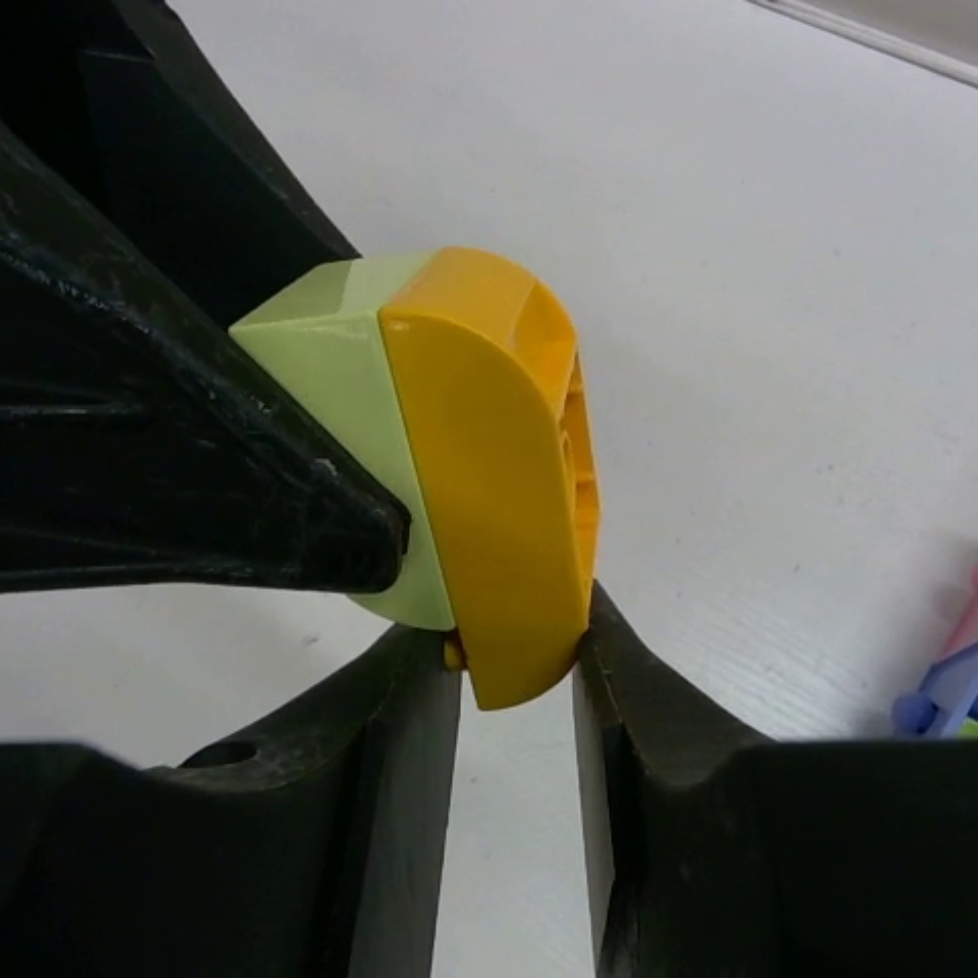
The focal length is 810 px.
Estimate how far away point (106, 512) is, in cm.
10.1
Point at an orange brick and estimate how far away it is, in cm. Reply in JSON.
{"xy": [500, 461], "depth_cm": 10.7}
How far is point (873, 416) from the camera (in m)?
0.432
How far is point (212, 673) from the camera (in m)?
0.410
